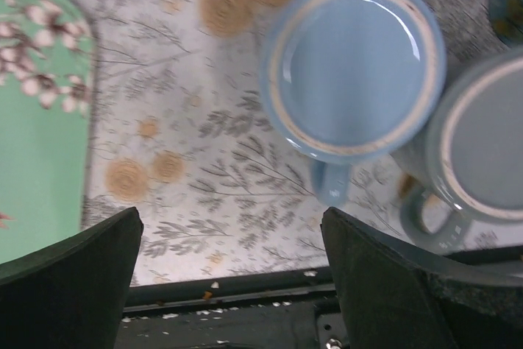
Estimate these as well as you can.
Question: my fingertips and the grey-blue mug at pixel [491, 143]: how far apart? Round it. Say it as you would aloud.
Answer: fifteen centimetres

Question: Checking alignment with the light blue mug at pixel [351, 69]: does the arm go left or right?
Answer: right

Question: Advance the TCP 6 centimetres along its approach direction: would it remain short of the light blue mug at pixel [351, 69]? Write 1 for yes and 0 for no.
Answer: 1

